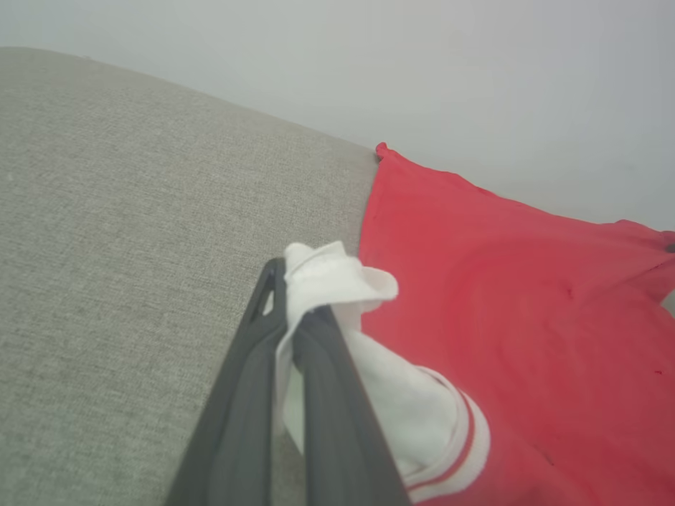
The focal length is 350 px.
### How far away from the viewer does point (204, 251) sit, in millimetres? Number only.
197

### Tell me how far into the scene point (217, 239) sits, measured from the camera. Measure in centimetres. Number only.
20.8

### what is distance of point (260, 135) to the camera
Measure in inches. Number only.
13.3

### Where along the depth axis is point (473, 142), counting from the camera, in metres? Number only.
0.610

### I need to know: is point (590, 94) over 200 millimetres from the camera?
yes

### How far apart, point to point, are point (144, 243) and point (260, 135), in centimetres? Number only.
19.0

